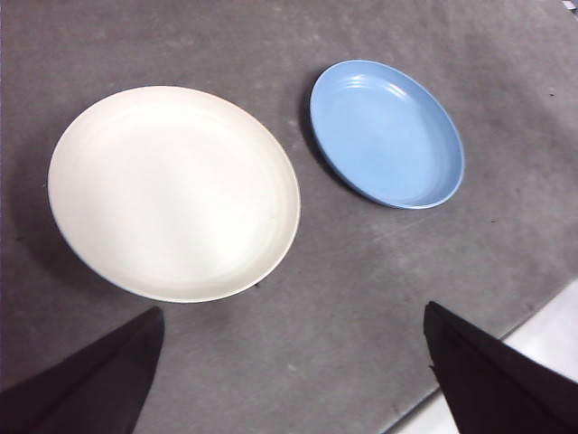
Quick one: the white plate at (173, 190) or the blue plate at (386, 135), which is farther out from the camera? Answer: the blue plate
30 centimetres wide hole, the white plate at (173, 190) pass or not
(Y/N) Answer: Y
How far is the blue plate at (386, 135) to the white plate at (173, 190), in centimetres? Answer: about 26 centimetres
